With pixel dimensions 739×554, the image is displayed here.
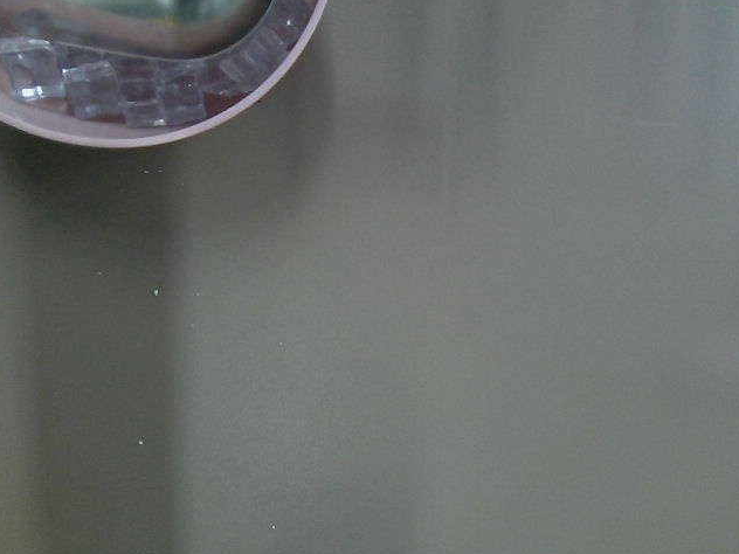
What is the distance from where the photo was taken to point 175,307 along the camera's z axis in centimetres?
33.9

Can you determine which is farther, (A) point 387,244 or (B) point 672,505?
(B) point 672,505

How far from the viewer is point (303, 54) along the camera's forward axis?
0.328 metres

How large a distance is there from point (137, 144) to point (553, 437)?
321 mm

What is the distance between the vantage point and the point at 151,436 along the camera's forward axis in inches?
13.69

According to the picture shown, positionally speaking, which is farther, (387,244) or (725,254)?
(725,254)

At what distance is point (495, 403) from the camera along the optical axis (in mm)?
372

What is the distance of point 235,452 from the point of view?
1.166 feet

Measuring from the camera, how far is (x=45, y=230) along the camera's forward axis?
1.064 ft

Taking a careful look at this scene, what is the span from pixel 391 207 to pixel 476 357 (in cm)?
11.7

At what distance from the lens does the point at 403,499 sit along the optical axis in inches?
14.70

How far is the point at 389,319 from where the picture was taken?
0.356m

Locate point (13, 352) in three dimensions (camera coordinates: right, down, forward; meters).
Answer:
(-0.218, 0.046, 0.331)

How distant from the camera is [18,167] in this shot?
0.318 m

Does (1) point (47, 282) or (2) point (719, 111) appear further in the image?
(2) point (719, 111)

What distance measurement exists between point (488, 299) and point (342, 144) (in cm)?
14.0

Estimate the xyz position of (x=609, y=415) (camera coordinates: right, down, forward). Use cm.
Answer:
(17.0, 9.8, 38.3)

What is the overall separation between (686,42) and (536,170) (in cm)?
13.1

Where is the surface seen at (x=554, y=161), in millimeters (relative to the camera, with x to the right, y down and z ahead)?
(122, -76, 354)

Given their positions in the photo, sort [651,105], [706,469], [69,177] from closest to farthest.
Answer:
[69,177] < [651,105] < [706,469]

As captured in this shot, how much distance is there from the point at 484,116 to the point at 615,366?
19.6 centimetres

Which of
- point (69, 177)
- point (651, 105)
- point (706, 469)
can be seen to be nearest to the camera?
point (69, 177)

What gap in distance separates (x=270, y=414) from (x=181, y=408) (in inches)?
2.22
